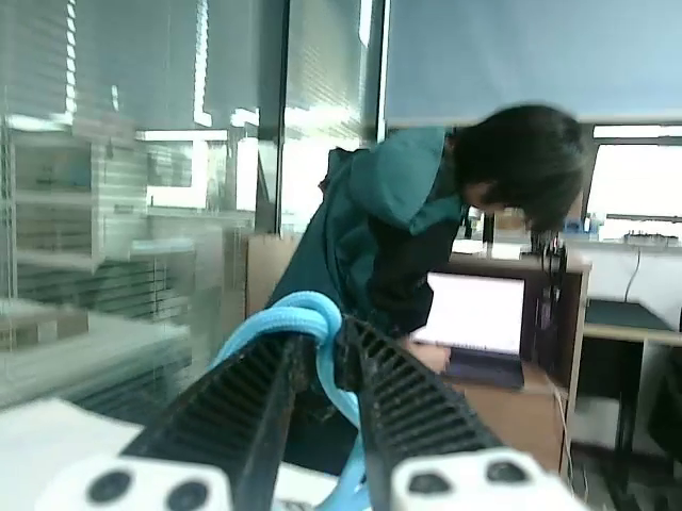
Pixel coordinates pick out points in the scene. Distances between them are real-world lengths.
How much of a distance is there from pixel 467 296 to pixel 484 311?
0.06 metres

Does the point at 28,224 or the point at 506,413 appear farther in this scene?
the point at 506,413

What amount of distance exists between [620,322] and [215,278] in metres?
1.10

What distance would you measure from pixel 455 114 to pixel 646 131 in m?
0.70

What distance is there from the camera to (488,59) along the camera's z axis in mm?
1910

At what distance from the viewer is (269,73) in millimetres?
1223

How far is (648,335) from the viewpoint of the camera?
1.22m

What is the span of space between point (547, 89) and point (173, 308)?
5.294 ft

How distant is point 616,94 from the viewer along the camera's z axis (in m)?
1.79

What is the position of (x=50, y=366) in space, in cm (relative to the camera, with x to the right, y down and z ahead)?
(-47.8, 17.6, 76.5)

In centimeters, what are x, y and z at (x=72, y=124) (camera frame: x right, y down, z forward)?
(-44.5, -21.1, 77.1)

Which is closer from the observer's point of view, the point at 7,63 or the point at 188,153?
the point at 7,63

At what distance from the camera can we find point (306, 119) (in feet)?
4.58

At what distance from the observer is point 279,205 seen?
1286 mm

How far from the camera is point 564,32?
181.7 cm

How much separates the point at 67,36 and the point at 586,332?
4.209 feet

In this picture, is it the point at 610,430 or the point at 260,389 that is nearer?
the point at 260,389

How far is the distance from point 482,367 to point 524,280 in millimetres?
239

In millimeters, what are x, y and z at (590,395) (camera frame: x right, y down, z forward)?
(758, 443, 1528)

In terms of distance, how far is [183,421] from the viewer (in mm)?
91

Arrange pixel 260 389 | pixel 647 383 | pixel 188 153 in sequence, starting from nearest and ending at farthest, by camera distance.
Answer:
pixel 260 389 < pixel 188 153 < pixel 647 383

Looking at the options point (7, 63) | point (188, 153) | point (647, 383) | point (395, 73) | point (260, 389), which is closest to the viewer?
point (260, 389)

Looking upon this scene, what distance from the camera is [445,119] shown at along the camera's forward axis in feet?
6.56
